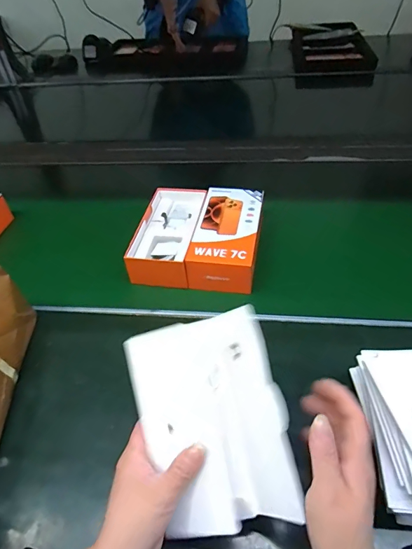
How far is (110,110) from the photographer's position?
1345 mm

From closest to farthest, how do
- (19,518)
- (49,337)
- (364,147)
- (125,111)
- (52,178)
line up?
(19,518) < (49,337) < (364,147) < (52,178) < (125,111)

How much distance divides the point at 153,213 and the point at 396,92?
99.3cm

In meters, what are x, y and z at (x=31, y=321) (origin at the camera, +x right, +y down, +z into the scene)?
(-0.233, 0.063, 0.527)

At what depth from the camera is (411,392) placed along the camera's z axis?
0.358 meters

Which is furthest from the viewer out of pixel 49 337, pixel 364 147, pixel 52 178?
pixel 52 178

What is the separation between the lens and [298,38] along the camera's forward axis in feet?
4.392

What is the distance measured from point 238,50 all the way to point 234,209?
93.2 centimetres

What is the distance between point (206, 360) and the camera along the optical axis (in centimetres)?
34.5

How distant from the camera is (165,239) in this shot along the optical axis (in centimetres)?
60.2

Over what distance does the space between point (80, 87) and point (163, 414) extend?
1.271 m

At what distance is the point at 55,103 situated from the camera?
133.4 cm

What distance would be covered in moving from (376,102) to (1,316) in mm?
1163

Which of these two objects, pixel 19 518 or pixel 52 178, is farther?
pixel 52 178

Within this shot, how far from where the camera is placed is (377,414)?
35.9 centimetres

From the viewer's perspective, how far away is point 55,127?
1.390 m

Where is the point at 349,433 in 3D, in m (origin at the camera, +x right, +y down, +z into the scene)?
(0.108, 0.120, 0.295)

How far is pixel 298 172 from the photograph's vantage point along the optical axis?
920 millimetres

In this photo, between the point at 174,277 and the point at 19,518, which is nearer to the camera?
the point at 19,518

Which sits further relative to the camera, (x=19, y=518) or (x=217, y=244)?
(x=217, y=244)

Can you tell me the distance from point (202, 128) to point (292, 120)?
37.8cm

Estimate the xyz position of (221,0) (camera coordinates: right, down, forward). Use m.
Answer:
(0.051, -0.920, 1.320)

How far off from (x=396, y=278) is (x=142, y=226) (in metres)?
0.384
